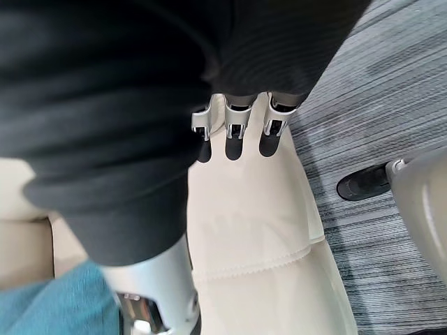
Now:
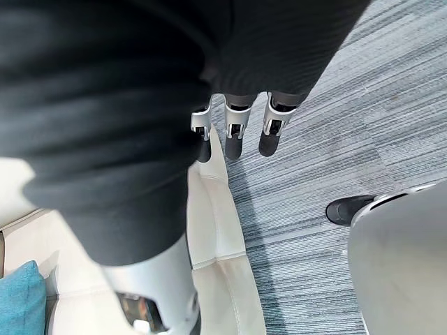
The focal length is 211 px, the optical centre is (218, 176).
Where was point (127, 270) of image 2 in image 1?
on the gripper
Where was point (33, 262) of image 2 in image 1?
hidden
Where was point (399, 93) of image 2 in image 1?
out of view
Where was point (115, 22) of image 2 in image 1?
on the gripper
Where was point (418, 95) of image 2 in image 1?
out of view
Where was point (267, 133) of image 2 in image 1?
on the gripper
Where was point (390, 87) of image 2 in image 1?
out of view
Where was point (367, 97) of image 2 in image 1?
out of view
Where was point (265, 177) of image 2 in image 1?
[344, 149]
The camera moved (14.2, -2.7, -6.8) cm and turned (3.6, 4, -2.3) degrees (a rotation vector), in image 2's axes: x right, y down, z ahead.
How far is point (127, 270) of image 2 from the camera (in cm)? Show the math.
In image 1: it moves with the camera, so can't triangulate
Estimated depth: about 6.3 cm
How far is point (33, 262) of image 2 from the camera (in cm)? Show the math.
In image 1: hidden, so can't triangulate
Estimated depth: about 41.8 cm
